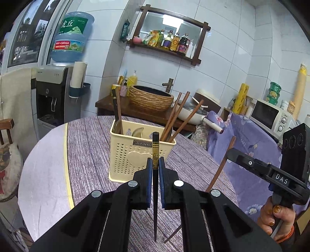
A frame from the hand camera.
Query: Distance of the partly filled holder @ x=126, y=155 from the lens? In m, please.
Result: 0.25 metres.
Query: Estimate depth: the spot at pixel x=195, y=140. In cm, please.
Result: 91 centimetres.
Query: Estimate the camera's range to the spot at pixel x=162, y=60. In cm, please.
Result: 106 centimetres.
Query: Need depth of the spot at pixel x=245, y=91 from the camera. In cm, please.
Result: 96 centimetres.
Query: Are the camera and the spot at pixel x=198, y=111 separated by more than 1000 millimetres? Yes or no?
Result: No.
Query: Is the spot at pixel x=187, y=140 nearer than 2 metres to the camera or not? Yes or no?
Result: Yes.
